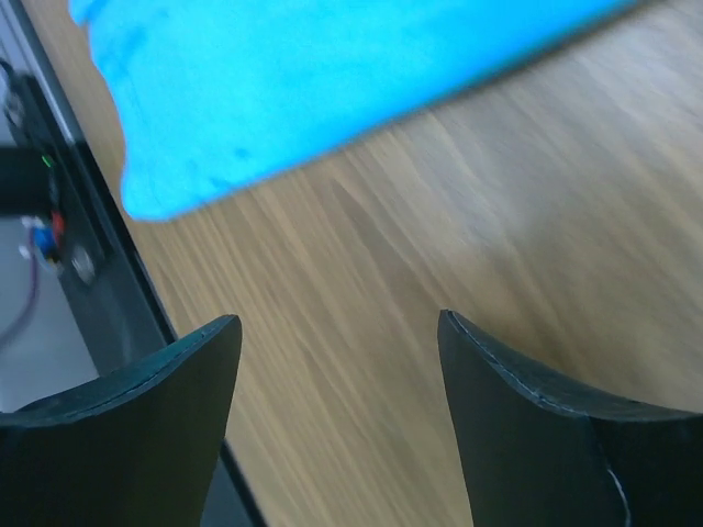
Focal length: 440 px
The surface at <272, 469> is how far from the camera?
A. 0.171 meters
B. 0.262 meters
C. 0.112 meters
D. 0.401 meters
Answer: B
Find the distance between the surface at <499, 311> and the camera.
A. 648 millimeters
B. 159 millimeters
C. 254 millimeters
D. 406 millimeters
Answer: B
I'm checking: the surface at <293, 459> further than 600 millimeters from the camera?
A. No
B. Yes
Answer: A
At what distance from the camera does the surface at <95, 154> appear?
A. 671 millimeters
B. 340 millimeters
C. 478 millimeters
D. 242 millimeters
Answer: B
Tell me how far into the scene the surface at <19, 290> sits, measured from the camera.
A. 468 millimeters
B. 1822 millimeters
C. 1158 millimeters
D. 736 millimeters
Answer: A
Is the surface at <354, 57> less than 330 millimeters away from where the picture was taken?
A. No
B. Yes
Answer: B
